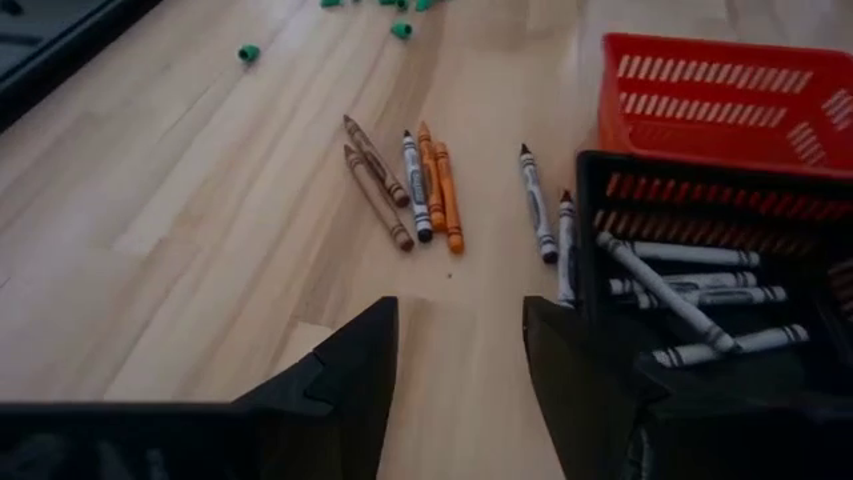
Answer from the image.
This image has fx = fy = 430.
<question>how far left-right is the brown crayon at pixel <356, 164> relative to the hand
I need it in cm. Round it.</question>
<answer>6 cm left</answer>
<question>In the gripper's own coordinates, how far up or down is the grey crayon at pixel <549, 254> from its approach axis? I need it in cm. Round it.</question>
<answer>3 cm down</answer>
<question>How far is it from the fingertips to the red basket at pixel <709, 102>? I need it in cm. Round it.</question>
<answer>around 28 cm</answer>
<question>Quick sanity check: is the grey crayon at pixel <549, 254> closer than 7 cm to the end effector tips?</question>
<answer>no</answer>
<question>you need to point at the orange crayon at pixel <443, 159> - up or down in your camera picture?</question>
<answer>up</answer>
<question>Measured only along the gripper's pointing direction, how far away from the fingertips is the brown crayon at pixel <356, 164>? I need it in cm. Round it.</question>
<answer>around 18 cm</answer>
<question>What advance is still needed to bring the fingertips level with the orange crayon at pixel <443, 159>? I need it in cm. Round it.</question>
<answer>around 18 cm</answer>
